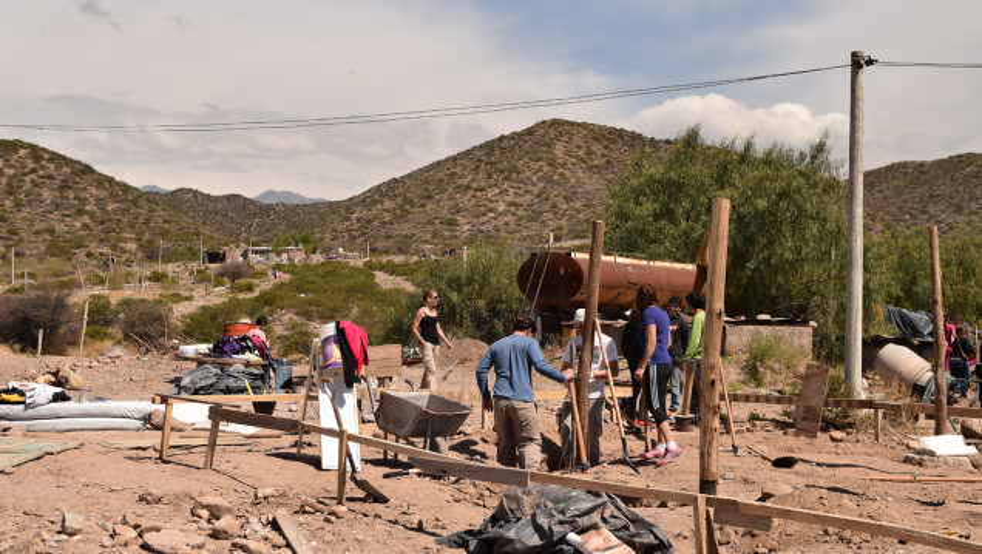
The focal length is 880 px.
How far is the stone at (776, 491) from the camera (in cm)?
763.7
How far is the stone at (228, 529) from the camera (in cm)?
600.8
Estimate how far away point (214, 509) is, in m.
6.566
